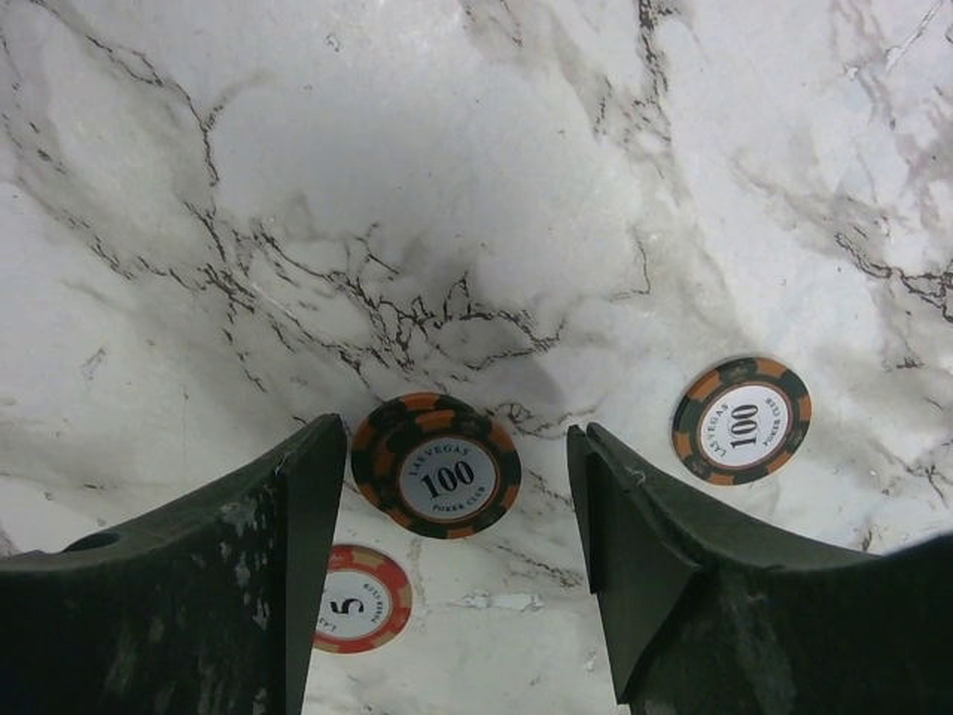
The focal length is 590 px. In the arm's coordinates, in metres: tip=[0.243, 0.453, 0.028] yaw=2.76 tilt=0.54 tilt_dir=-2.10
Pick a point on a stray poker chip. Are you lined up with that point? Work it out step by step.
Stray poker chip: at (742, 417)
Going straight down, the gripper lands at: (456, 425)
Offset right in the image ~ 0.081 m
Offset up in the image ~ -0.004 m
Image right, in the arm's axes = (cos(yaw), sin(yaw)) = (cos(2.76), sin(2.76)) = (-0.928, 0.372)
Image up, in the arm's axes = (-sin(yaw), cos(yaw)) = (-0.372, -0.928)
Move = offset right * image right + offset up * image up = 0.081 * (-0.928, 0.372) + (-0.004) * (-0.372, -0.928) = (-0.074, 0.034) m
Goal = tip + move = (0.243, 0.453) + (-0.074, 0.034) = (0.169, 0.487) m
Length of the move = sqrt((-0.074)**2 + 0.034**2) = 0.081 m
Lined up (within 0.02 m)? 0.081 >= 0.02, so no
